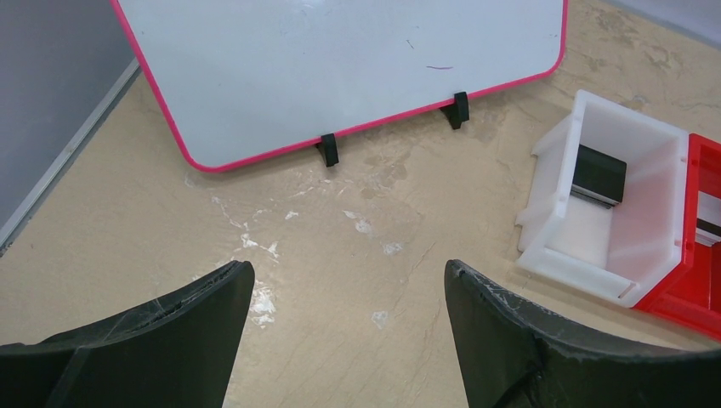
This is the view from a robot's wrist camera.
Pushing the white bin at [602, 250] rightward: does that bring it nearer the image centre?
No.
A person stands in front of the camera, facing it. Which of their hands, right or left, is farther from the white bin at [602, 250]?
Right.
